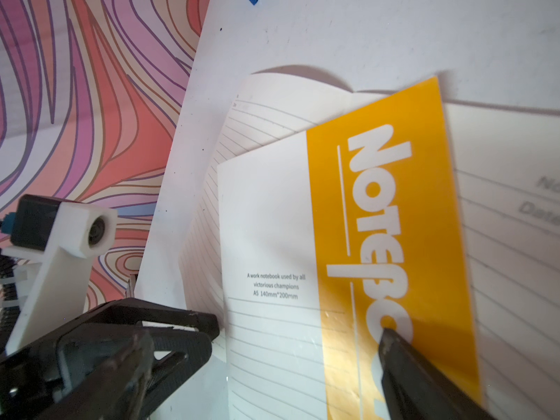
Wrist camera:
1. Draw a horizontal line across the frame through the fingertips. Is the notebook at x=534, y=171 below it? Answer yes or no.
No.
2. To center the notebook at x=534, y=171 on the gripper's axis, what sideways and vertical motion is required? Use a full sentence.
It's 8.5 centimeters to the right and 6.4 centimeters up in the gripper's frame.
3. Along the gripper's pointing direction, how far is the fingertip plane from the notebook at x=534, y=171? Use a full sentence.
The forward offset of the notebook at x=534, y=171 from the gripper's fingertips along the gripper's axis is 1.1 centimeters.
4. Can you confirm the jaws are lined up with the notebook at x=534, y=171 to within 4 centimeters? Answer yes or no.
no
